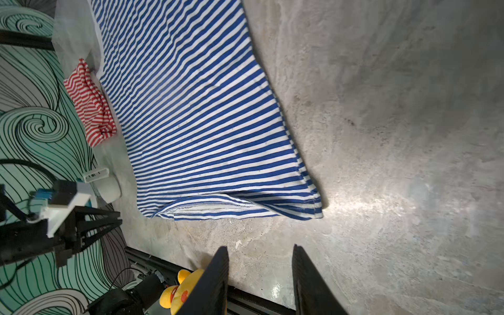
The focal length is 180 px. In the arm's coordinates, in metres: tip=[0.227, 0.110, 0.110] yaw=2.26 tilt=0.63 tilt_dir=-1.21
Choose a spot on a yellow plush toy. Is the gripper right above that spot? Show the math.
Yellow plush toy: at (176, 293)
Where the gripper would land: (256, 256)
Gap right in the image ≈ -0.007 m
Gap up in the image ≈ 0.012 m, after correcting for the viewing angle (in raw pixels, the point is below the landing spot)
Image right, in the arm's axes = (cos(yaw), sin(yaw)) = (cos(2.26), sin(2.26)) = (-0.636, 0.772)
Image up, in the arm's axes = (-sin(yaw), cos(yaw)) = (-0.772, -0.636)
Move = gap right × image right + gap up × image up = -0.007 × (-0.636, 0.772) + 0.012 × (-0.772, -0.636) = (-0.005, -0.013) m
Goal = tip + move = (0.227, 0.110) + (-0.005, -0.013) = (0.222, 0.097) m
Length of the move = √((-0.005)² + (-0.013)²) = 0.014 m
Lined up (within 0.02 m)? 0.014 < 0.02, so yes
